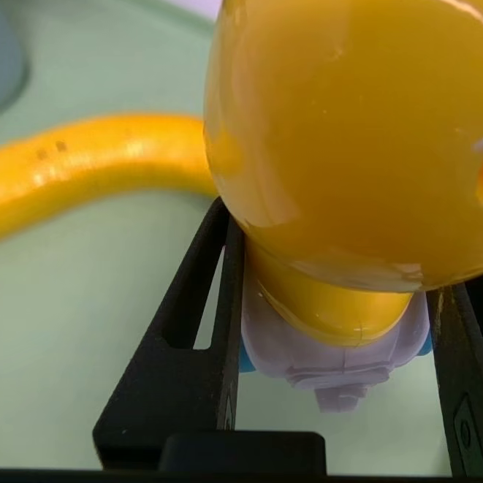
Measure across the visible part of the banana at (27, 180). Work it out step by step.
Actual size ≈ 3.8 cm
Edge pixels: (18, 141), (37, 221)
Size in pixels = √((37 - 18)² + (221 - 141)²) = 82 px
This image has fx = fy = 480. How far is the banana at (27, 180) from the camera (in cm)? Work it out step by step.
Distance = focal length × actual size / size in pixels = 480 × 3.8 / 82 = 22.2 cm
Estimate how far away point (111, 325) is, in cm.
21.7
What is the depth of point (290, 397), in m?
0.21
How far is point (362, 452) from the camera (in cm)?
19.9
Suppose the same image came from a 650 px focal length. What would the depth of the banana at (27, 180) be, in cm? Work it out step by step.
Distance = focal length × actual size / size in pixels = 650 × 3.8 / 82 = 30.1 cm
